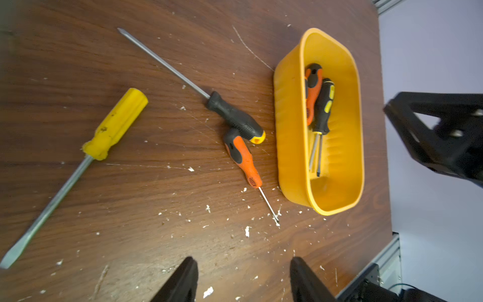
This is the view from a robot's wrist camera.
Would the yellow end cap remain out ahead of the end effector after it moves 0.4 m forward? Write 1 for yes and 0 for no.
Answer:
0
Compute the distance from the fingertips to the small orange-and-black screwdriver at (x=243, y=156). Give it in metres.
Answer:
0.134 m away.
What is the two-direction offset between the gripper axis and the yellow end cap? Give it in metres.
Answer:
I'd say 0.024 m right and 0.010 m up.
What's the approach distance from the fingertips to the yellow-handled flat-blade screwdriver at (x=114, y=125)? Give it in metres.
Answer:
0.084 m forward.
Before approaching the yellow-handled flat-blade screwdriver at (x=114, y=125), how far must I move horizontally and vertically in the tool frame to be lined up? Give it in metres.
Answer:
It's 0.111 m left and 0.049 m up.
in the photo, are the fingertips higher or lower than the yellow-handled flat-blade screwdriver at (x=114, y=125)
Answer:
The fingertips are lower in the photo.
